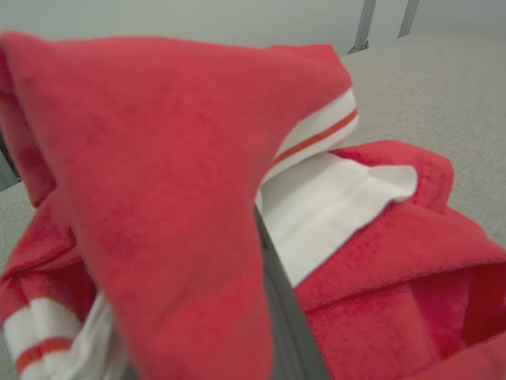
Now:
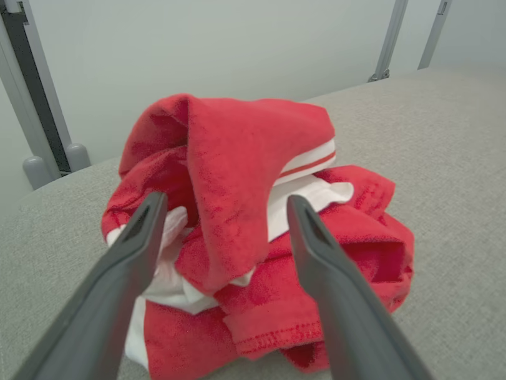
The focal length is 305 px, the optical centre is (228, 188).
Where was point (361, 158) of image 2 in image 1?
[372, 135]
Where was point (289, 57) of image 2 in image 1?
[265, 31]
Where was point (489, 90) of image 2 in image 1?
[486, 51]
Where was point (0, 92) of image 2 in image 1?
out of view
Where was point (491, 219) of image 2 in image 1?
out of view
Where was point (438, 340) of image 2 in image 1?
out of view
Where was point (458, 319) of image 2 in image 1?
out of view
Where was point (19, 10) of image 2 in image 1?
out of view
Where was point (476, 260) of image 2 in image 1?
out of view
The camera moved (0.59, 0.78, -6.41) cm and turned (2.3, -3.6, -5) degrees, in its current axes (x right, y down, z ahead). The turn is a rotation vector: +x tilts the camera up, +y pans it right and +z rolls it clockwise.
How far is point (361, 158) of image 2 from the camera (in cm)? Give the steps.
Match in image 1: (372, 135)
Lens distortion: small
Corrected for the turn = (372, 135) rotated by (-2.3, 3.6, 5) degrees = (399, 160)
Shift in x = 399 - 361 = 38 px
Pixels from centre = 399 - 228 = 171 px
Depth = (focal length * move right - pixels from centre * move ahead) / shift = (305 * 0.59 - 171 * (-6.41)) / 38 = (179.95 - (-1096.11)) / 38 = 1276.06 / 38 = 33.6 cm
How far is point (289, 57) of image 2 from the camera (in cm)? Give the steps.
Match in image 1: (265, 31)
Lens distortion: small
Corrected for the turn = (265, 31) rotated by (-2.3, 3.6, 5) degrees = (297, 49)
Shift in x = 297 - 289 = 8 px, too small to triangulate
Depth by eye: about 81.8 cm
